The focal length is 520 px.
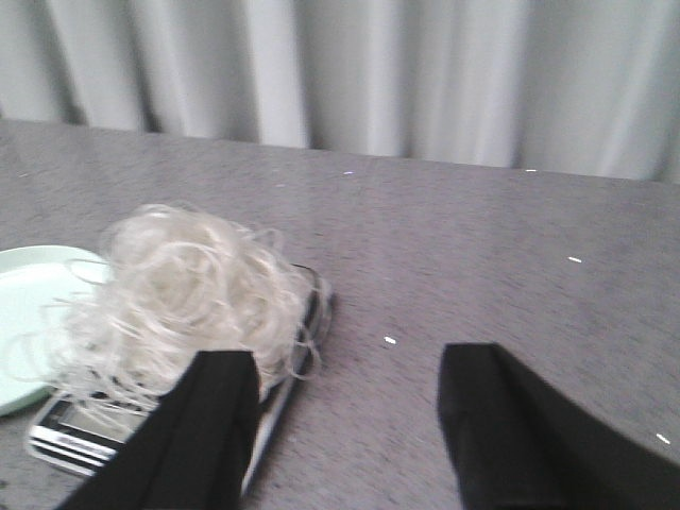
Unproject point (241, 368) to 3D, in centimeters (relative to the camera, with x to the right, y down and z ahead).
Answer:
(-1.9, 2.5, 10.4)

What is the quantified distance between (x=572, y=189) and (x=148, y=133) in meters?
0.545

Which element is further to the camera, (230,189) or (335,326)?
(230,189)

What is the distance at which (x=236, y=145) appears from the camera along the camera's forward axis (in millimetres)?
694

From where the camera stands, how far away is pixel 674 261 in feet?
1.639

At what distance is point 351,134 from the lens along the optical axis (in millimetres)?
704

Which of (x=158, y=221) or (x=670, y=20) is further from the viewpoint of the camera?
(x=670, y=20)

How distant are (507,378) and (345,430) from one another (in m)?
0.274

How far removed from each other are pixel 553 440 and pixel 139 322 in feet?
0.962

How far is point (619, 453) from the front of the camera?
3.05 inches

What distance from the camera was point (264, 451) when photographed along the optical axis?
34.3cm

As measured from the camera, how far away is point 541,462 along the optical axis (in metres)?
0.083

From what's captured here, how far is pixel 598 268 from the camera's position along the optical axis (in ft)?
1.618

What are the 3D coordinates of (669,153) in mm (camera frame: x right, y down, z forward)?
(387, -103, 613)

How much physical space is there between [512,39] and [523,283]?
273 millimetres

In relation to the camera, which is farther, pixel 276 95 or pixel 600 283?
pixel 276 95

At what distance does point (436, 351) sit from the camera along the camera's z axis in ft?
1.358

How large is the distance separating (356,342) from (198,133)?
1.429 feet

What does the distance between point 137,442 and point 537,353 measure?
38.4cm

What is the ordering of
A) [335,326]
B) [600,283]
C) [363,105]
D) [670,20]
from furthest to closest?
[363,105], [670,20], [600,283], [335,326]

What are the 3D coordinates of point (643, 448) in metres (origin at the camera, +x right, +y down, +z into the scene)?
(0.045, 0.031, 0.078)

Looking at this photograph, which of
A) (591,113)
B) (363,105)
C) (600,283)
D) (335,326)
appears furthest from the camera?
(363,105)

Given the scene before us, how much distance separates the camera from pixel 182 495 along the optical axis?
7.2 centimetres
